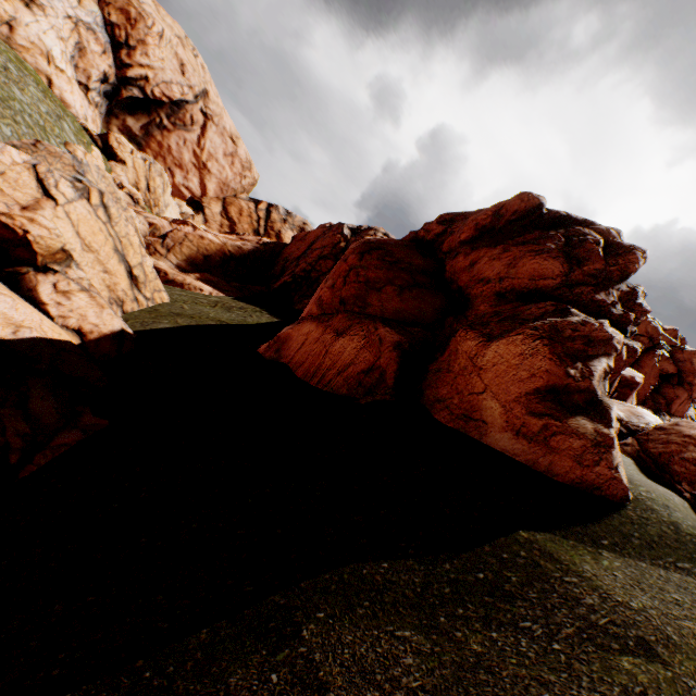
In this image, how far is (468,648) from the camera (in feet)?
10.1

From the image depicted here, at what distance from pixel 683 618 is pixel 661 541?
1.48 meters

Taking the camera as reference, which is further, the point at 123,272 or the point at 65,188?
the point at 123,272

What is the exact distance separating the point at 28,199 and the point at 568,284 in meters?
19.3

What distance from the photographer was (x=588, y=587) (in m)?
3.57

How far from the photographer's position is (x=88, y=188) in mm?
16250

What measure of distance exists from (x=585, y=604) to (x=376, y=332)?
7.91m

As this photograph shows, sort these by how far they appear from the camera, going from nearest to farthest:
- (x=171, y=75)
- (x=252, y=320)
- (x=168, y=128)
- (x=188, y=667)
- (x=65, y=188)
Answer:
(x=188, y=667)
(x=65, y=188)
(x=252, y=320)
(x=171, y=75)
(x=168, y=128)

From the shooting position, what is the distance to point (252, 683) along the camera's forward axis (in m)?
3.02

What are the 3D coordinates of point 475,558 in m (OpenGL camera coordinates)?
(1.52, -2.51, -4.15)

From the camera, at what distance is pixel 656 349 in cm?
4200

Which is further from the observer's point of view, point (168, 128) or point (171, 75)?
point (168, 128)

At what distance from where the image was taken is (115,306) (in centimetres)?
1722

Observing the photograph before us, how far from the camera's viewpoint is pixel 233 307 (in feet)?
75.9

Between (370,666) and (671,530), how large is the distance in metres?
4.40

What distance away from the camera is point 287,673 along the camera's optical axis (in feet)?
9.98

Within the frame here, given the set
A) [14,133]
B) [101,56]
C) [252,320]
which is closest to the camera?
[252,320]

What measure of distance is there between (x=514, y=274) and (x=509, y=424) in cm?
448

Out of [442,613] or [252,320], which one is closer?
[442,613]

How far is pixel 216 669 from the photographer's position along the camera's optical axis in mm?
3242

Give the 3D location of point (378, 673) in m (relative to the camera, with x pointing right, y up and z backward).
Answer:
(0.26, -2.73, -2.91)

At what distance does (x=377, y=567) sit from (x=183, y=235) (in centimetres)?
3214

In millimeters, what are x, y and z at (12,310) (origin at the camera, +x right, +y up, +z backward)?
(-10356, 1158, -10742)
